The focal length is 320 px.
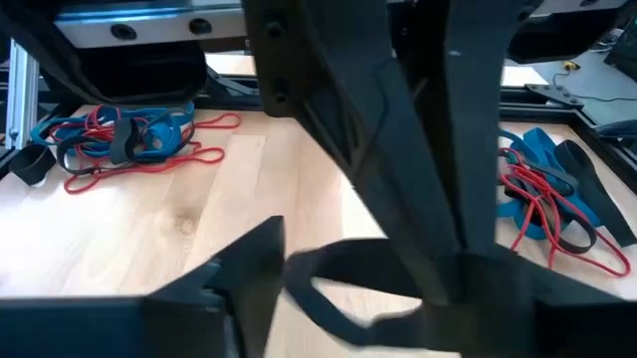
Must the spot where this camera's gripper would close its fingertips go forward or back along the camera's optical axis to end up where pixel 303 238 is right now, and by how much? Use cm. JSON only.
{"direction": "forward", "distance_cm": 19.9}

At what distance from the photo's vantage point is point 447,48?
2.82 inches

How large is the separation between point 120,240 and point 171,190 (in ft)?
0.23

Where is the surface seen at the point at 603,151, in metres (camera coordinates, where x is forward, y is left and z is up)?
(0.406, -0.363, 0.032)

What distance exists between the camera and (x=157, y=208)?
0.33 meters

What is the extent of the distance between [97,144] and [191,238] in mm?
181

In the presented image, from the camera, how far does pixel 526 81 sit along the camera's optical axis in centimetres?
54.1

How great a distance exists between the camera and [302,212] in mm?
331

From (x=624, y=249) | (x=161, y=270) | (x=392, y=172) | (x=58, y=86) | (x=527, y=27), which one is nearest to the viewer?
(x=392, y=172)

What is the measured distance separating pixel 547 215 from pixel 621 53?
3402mm

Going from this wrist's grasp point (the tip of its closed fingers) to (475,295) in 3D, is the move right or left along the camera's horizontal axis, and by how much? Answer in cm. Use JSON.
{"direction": "right", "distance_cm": 2.5}

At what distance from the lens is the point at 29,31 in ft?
0.25

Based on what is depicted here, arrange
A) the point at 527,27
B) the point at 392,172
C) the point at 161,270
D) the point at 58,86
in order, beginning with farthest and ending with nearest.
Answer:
the point at 58,86, the point at 161,270, the point at 527,27, the point at 392,172

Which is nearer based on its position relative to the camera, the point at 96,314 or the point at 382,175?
the point at 96,314

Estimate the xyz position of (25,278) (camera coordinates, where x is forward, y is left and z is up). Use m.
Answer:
(0.269, 0.245, -0.085)

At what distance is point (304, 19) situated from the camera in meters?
0.07

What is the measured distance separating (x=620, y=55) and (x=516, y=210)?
3420mm

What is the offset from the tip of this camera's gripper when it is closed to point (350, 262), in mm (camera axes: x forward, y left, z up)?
(-10, 0, -8)

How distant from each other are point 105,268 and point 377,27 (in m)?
0.31

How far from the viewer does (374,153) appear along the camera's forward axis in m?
0.07

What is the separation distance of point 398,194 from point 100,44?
8.8 centimetres

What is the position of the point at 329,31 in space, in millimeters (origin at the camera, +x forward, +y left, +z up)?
(68, -3, 31)

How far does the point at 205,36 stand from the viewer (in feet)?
0.30

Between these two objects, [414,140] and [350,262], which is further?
[350,262]

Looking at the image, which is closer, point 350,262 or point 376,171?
point 376,171

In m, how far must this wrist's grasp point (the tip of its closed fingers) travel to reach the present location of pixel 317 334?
0.17

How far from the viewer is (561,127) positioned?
45.6 centimetres
